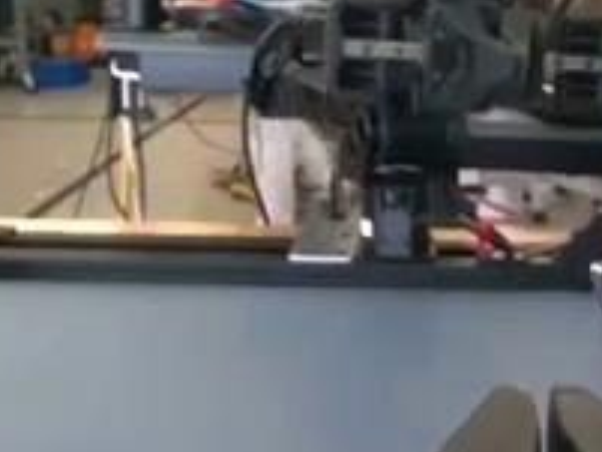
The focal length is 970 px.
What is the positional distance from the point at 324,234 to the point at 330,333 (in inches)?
6.24

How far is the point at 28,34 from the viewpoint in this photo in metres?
5.481

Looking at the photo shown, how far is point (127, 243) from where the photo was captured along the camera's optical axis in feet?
2.750

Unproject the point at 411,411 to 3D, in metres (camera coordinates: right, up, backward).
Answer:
(0.064, -0.105, -0.546)

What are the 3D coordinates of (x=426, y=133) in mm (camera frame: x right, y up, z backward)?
(97, 70, -734)

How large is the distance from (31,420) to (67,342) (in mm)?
110

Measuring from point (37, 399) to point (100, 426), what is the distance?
0.055 m

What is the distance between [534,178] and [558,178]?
2.8 centimetres

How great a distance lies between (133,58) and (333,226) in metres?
0.507

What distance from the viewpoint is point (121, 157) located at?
4.624 ft

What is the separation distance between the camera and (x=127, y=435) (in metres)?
0.529

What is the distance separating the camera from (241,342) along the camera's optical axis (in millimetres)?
648

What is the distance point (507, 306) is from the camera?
2.323 feet

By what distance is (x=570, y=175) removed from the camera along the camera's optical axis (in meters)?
1.105

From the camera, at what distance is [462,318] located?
2.238 feet

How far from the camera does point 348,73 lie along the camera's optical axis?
61.2 centimetres

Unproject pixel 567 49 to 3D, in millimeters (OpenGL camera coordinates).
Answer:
(173, 114, -613)
